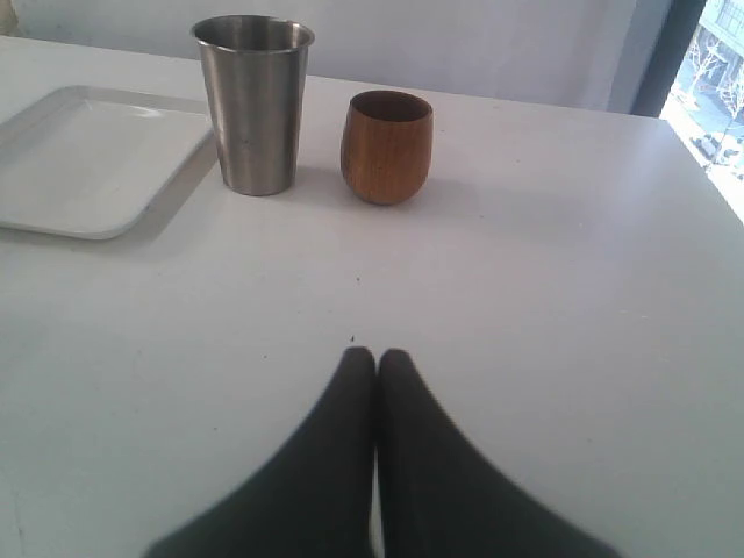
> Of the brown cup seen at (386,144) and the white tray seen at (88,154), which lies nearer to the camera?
the brown cup
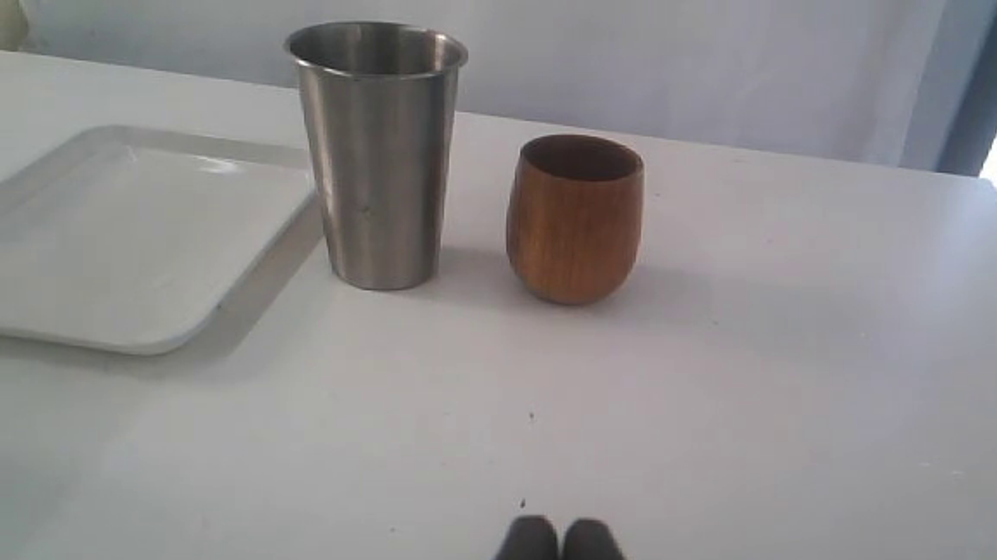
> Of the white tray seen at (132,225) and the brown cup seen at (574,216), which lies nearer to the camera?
the brown cup
